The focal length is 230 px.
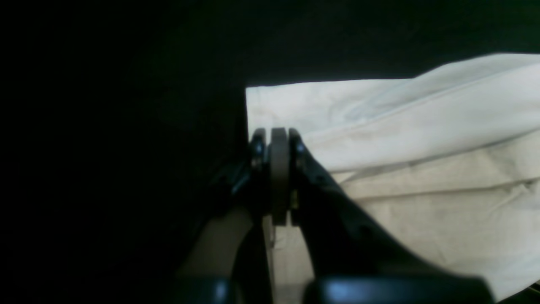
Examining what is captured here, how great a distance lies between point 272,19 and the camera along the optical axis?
0.189 meters

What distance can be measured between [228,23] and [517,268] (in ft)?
1.023

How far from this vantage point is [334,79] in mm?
191

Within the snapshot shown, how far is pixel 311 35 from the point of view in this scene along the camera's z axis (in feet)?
0.624

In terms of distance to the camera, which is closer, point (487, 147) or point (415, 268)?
point (415, 268)

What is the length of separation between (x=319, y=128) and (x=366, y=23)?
9.9 centimetres

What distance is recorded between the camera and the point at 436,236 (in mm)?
189

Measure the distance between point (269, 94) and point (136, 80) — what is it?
0.109m

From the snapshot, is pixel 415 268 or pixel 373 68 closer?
pixel 415 268

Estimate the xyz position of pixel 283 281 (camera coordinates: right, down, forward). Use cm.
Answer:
(0.7, 10.2, 18.3)

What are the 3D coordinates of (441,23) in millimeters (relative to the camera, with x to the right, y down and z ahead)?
(144, -113, 195)

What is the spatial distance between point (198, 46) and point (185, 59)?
0.049ft

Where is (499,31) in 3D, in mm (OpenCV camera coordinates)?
(197, -108, 196)

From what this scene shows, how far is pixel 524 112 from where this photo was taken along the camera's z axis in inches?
7.09

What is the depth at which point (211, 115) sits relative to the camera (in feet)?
0.610

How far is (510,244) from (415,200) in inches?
3.31

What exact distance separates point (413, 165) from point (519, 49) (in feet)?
0.468

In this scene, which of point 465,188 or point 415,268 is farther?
point 465,188

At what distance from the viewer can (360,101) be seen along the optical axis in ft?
0.623

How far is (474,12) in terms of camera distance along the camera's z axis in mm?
196

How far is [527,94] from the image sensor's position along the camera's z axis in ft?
0.590
